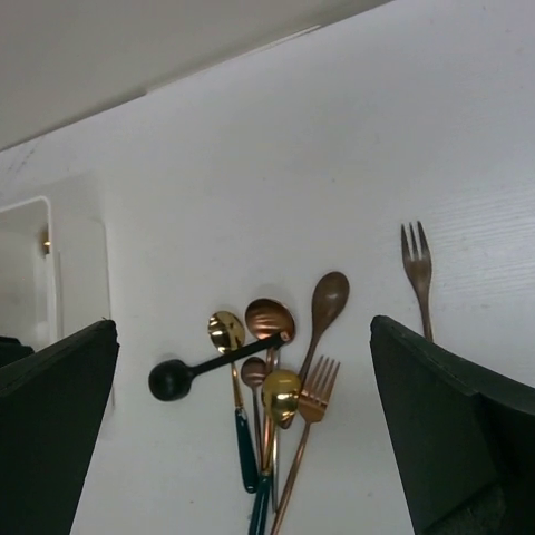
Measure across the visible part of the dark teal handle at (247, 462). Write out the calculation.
Physical span ≈ 8.2 cm
Edges: (240, 408), (252, 493)
Span in pixels = √((252 - 240)² + (493 - 408)²) = 86 px
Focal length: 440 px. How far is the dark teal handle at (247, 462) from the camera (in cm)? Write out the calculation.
Depth = focal length × physical span / span in pixels = 440 × 8.2 / 86 = 42.0 cm
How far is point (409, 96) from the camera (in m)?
0.407
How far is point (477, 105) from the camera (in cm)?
38.1
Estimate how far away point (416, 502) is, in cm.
10.8
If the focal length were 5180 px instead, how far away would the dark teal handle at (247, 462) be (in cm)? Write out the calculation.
Depth = focal length × physical span / span in pixels = 5180 × 8.2 / 86 = 493.9 cm
